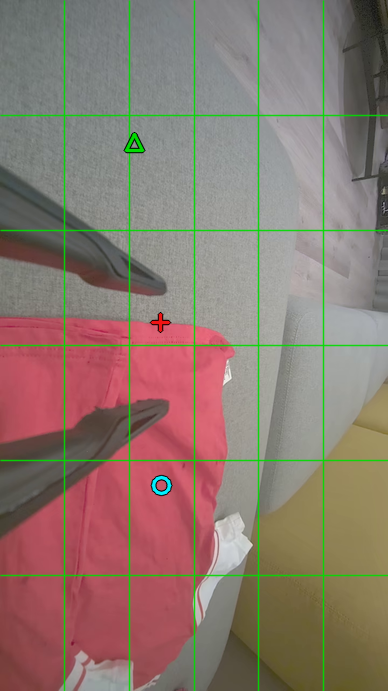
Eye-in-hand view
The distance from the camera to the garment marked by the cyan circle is 249 millimetres.
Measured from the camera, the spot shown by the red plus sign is 227 millimetres away.
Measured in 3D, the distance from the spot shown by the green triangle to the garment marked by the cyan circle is 288 millimetres.
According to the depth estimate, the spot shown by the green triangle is 189 millimetres from the camera.
